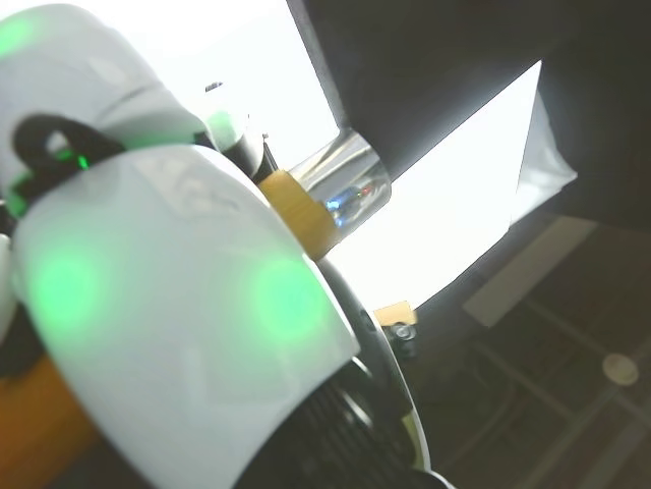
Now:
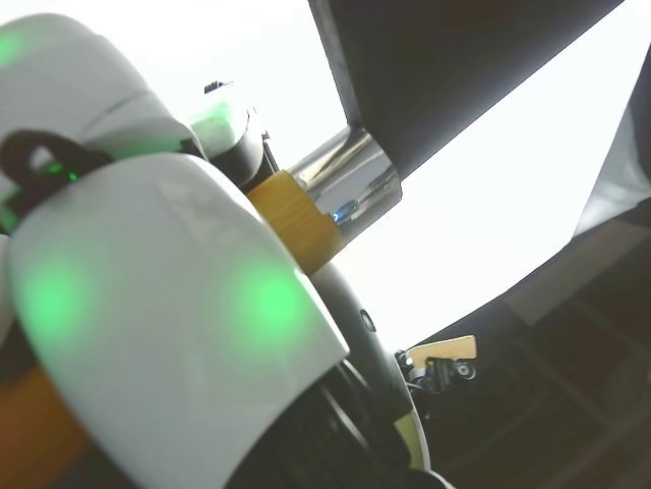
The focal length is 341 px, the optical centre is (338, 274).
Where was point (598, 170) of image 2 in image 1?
[522, 156]
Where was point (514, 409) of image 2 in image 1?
[481, 411]
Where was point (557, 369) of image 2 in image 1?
[518, 367]
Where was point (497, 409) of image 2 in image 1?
[466, 413]
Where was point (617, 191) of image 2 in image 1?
[542, 176]
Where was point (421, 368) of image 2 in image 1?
hidden
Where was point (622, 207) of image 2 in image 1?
[549, 192]
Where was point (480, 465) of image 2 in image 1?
[454, 471]
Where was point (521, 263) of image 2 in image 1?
[465, 250]
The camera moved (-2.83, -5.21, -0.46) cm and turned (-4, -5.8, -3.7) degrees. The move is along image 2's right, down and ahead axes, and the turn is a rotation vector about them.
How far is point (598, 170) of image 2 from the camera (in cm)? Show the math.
Match in image 1: (522, 156)
Lens distortion: too large to triangulate
Depth ~ 50.1 cm
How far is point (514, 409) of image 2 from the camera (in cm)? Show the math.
Match in image 1: (481, 411)
Lens distortion: small
Without the rotation = (481, 411) rotated by (4, 5.8, 3.7) degrees = (510, 400)
Parallax in y = 400 - 409 = -9 px, too small to triangulate
Depth ~ 185.3 cm
